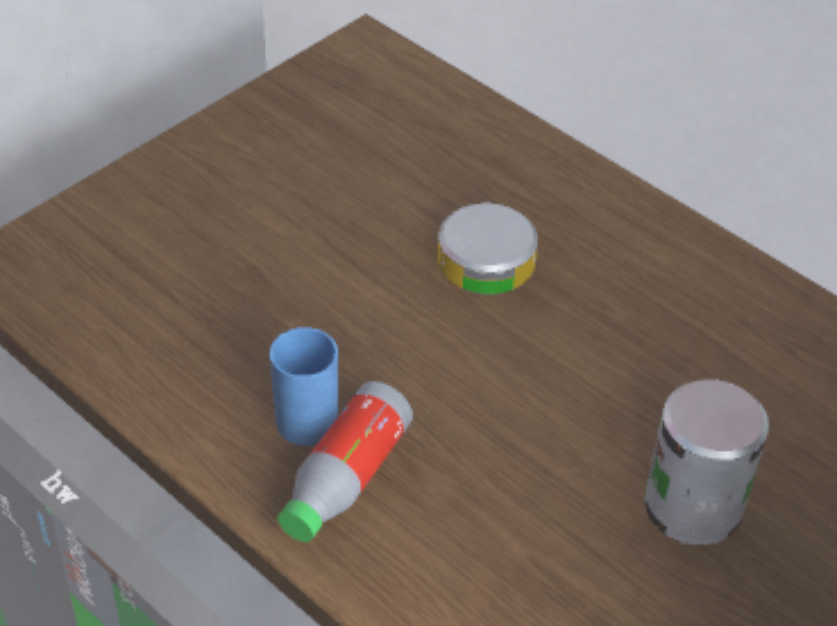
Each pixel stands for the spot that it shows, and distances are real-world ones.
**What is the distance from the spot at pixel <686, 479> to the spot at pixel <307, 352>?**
30.7 centimetres.

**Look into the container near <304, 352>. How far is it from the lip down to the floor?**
7.6 centimetres.

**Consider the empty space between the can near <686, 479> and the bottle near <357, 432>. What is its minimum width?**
18.6 centimetres.

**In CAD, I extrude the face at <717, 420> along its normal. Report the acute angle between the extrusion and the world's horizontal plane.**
90°.

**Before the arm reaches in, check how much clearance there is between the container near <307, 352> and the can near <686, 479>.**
24.4 centimetres.

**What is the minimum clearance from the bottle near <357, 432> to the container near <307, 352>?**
0.6 centimetres.

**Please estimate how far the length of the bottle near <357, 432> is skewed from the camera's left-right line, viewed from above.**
62°.

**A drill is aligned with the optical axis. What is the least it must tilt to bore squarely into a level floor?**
44°.

